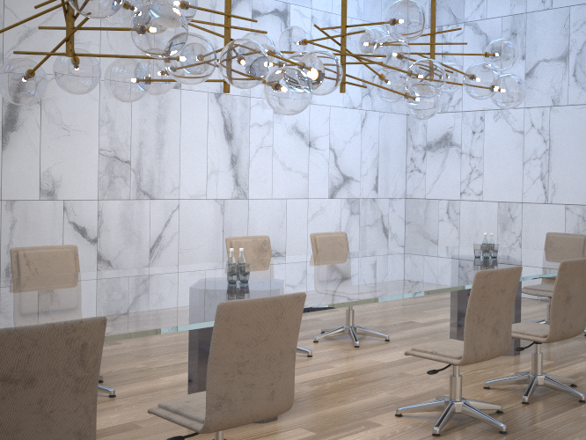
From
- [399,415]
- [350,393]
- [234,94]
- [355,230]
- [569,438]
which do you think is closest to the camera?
[569,438]

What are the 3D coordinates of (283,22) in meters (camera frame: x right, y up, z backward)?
(-0.12, 2.51, -9.85)

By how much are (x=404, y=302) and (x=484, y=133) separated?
2681 millimetres

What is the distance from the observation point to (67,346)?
283 centimetres

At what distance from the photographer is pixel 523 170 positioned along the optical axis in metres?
10.1

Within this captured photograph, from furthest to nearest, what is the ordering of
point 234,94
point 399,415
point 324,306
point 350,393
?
point 234,94
point 350,393
point 399,415
point 324,306

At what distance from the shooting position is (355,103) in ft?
35.4

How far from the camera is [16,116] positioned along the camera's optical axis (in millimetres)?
7662

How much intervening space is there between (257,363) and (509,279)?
6.44 ft

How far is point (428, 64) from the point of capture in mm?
5396

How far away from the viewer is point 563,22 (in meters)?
9.61

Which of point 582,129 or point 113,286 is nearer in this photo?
point 113,286

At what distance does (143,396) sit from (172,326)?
2.08 metres

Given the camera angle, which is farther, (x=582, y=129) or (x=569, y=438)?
(x=582, y=129)

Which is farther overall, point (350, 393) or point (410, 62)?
point (410, 62)

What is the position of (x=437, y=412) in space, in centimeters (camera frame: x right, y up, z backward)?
(95, -126, -511)

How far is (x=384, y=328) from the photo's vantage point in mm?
7956

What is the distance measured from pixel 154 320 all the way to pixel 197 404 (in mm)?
434

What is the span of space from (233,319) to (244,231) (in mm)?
6290

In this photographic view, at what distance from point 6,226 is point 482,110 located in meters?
6.29

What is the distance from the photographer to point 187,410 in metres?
3.57

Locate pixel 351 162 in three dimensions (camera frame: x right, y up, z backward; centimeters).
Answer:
(82, 80, -1081)

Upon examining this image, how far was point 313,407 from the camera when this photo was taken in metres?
5.22
